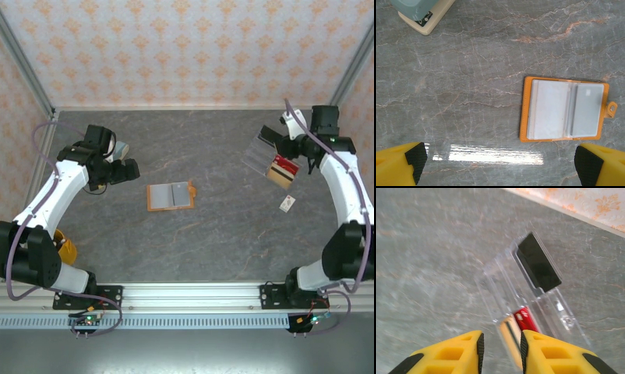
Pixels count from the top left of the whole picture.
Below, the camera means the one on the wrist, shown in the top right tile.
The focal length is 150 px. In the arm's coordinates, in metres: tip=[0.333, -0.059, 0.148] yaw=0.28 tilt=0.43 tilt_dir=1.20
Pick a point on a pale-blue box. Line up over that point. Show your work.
Pale-blue box: at (421, 11)
Going straight down, the gripper lands at: (476, 107)
Offset right in the image: about -0.056 m
Offset up in the image: about 0.111 m
Image right, in the arm's axes = (cos(yaw), sin(yaw)) = (cos(0.28), sin(0.28)) = (0.961, 0.276)
Image up, in the arm's axes = (-sin(yaw), cos(yaw)) = (-0.276, 0.961)
Move = offset right * image right + offset up * image up = -0.056 * (0.961, 0.276) + 0.111 * (-0.276, 0.961) = (-0.084, 0.091) m
Goal = tip + move = (0.333, -0.059) + (-0.084, 0.091) = (0.249, 0.032) m
Distance to move = sqrt((-0.084)^2 + 0.091^2) = 0.124 m
Already lined up (within 0.02 m)? 0.124 >= 0.02, so no
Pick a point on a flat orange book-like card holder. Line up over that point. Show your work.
Flat orange book-like card holder: at (565, 110)
Going straight down, the gripper lands at: (476, 107)
Offset right in the image: about 0.143 m
Offset up in the image: about -0.012 m
Image right, in the arm's axes = (cos(yaw), sin(yaw)) = (cos(0.28), sin(0.28)) = (0.961, 0.276)
Image up, in the arm's axes = (-sin(yaw), cos(yaw)) = (-0.276, 0.961)
Move = offset right * image right + offset up * image up = 0.143 * (0.961, 0.276) + (-0.012) * (-0.276, 0.961) = (0.141, 0.028) m
Goal = tip + move = (0.333, -0.059) + (0.141, 0.028) = (0.474, -0.031) m
Distance to move = sqrt(0.141^2 + 0.028^2) = 0.144 m
Already lined up (within 0.02 m)? 0.144 >= 0.02, so no
